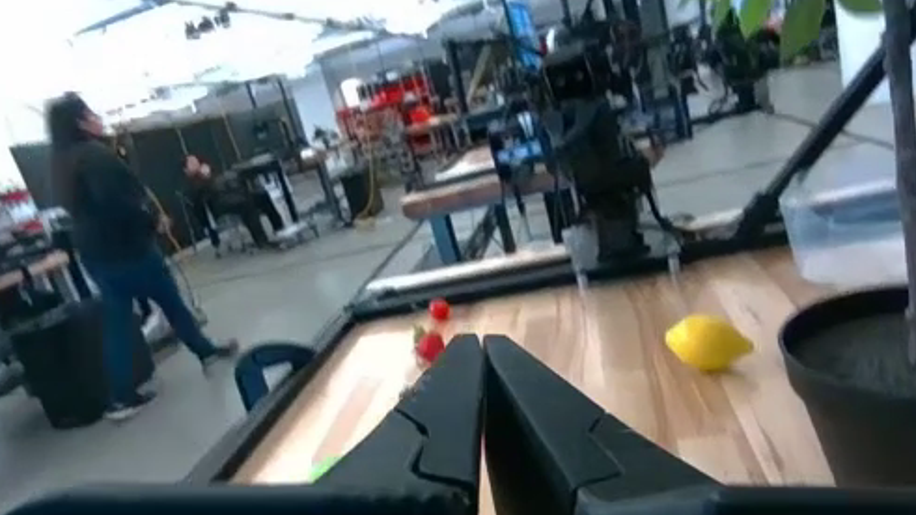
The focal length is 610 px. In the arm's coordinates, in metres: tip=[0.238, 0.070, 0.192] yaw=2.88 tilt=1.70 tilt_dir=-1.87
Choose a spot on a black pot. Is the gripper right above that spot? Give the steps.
Black pot: pixel (902, 441)
Going straight down, the gripper lands: below the picture
Gap right in the picture ≈ 0.153 m
Gap up in the picture ≈ 0.125 m
Picture right, in the arm's axes = (cos(yaw), sin(yaw)) = (cos(2.88), sin(2.88)) = (-0.966, 0.259)
Picture up, in the arm's axes = (-sin(yaw), cos(yaw)) = (-0.259, -0.966)
Move = gap right · picture right + gap up · picture up = 0.153 · (-0.966, 0.259) + 0.125 · (-0.259, -0.966) = (-0.180, -0.081) m
Target = tip + move = (0.238, 0.070) + (-0.180, -0.081) = (0.058, -0.011) m
Distance to move = √((-0.180)² + (-0.081)²) = 0.197 m
Lined up (within 0.02 m)? 0.197 ≥ 0.02, so no
